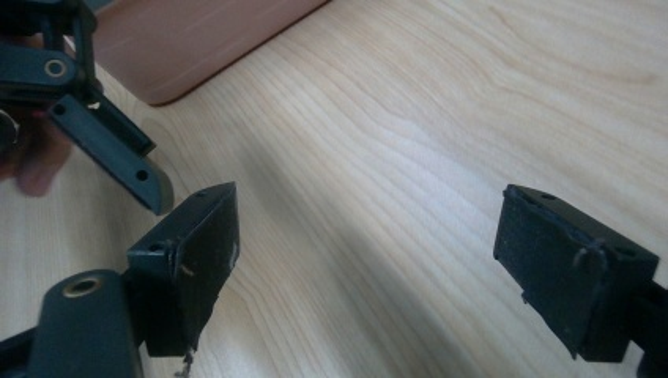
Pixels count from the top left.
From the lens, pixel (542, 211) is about 7.9cm away.
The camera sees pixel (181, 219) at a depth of 7.4cm.
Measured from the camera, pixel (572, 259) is 6.8cm away.
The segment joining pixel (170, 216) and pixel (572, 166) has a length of 15.9cm.
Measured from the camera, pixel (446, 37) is 21.2cm away.
